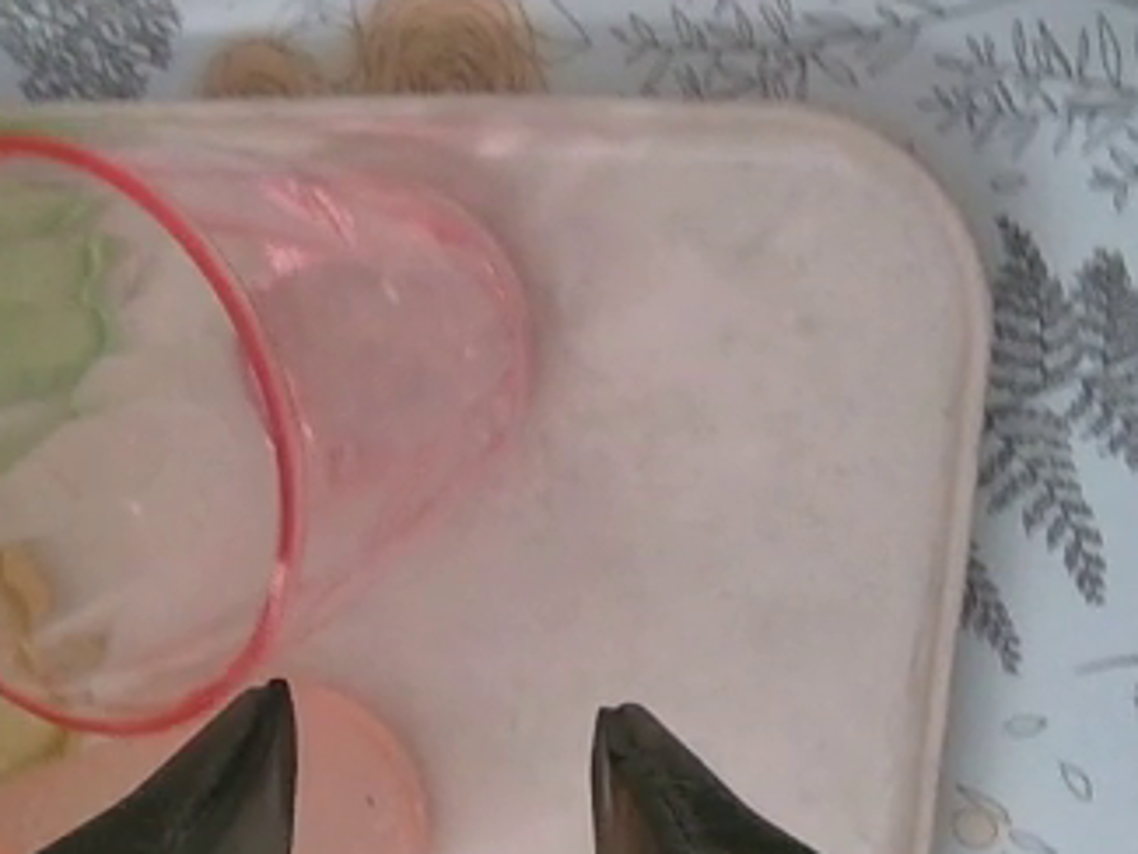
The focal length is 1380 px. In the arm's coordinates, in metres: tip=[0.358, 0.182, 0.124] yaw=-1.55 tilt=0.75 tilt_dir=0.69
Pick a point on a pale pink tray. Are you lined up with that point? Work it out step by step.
Pale pink tray: pixel (719, 530)
Going straight down, the gripper lands at: (758, 507)
Gap right in the image: about -0.006 m
Gap up in the image: about -0.005 m
Image right, in the arm's axes = (cos(yaw), sin(yaw)) = (cos(-1.55), sin(-1.55)) = (0.021, -1.000)
Image up, in the arm's axes = (-sin(yaw), cos(yaw)) = (1.000, 0.021)
Move = gap right * image right + gap up * image up = -0.006 * (0.021, -1.000) + (-0.005) * (1.000, 0.021) = (-0.005, 0.006) m
New position = tip + move = (0.358, 0.182) + (-0.005, 0.006) = (0.353, 0.188) m
Distance to move = sqrt((-0.005)^2 + 0.006^2) = 0.008 m
Lined up (within 0.02 m)? 0.008 < 0.02, so yes
